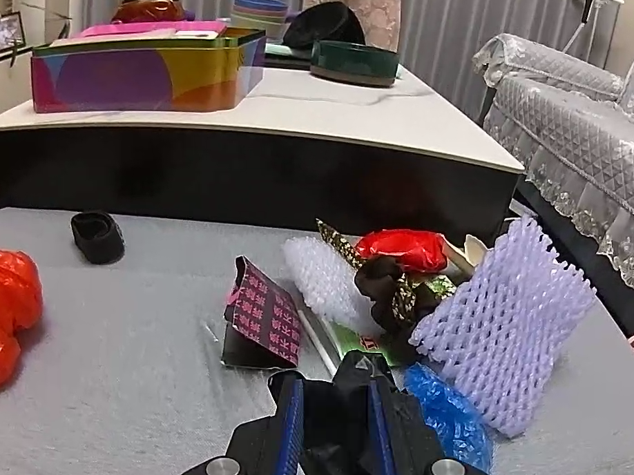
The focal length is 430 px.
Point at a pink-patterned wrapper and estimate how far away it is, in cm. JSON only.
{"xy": [265, 316], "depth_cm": 27.1}
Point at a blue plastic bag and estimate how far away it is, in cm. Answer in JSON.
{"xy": [448, 413], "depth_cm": 21.1}
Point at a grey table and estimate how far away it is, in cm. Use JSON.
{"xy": [61, 440], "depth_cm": 19.7}
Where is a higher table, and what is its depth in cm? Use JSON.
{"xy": [269, 123], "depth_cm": 37.1}
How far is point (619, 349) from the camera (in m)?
0.336
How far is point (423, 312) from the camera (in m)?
0.273
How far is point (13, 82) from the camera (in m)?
1.186
